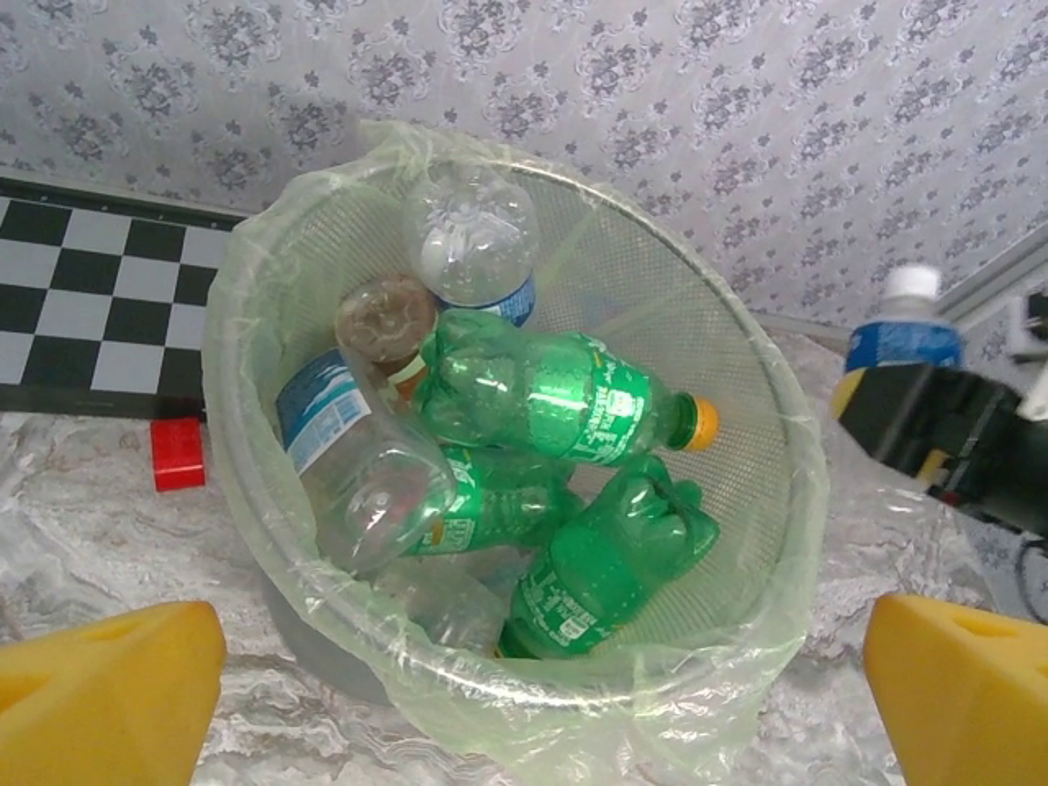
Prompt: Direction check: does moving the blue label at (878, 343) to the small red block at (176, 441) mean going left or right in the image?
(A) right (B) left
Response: B

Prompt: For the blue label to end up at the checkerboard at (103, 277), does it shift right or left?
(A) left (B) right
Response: A

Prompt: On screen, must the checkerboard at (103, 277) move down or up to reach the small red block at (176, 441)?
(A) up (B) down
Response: B

